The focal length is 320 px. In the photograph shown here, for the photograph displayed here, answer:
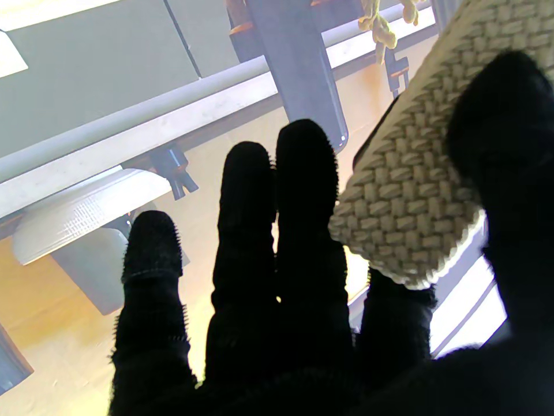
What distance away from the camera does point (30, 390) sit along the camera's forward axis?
1.096 ft

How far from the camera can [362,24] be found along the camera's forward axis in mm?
428

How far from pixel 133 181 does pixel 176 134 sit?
66 millimetres

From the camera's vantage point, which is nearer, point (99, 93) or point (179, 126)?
point (99, 93)

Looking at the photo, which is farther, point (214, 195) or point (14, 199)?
point (214, 195)

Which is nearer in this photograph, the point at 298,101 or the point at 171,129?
the point at 171,129

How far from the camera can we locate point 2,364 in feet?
1.040

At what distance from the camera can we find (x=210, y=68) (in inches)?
13.75

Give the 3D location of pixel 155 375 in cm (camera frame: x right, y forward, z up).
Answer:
(-3.6, 9.5, -4.9)

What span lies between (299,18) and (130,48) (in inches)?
7.90

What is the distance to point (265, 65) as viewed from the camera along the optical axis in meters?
0.377

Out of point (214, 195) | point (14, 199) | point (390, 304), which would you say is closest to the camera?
point (390, 304)

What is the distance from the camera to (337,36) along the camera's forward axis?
0.413m

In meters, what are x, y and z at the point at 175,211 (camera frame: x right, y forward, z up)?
(-0.114, 0.363, -0.003)

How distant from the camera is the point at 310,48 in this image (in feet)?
1.307

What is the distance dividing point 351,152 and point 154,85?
277 millimetres

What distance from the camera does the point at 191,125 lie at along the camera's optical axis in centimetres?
35.1

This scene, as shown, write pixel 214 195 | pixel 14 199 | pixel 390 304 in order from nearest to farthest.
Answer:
pixel 390 304 → pixel 14 199 → pixel 214 195

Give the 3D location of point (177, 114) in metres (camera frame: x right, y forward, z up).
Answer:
(-0.105, 0.343, 0.100)

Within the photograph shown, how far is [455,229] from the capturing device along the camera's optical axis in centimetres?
8.4

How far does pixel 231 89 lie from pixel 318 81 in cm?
12.3

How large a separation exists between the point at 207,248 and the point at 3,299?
7.58 inches

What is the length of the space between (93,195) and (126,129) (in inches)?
2.87
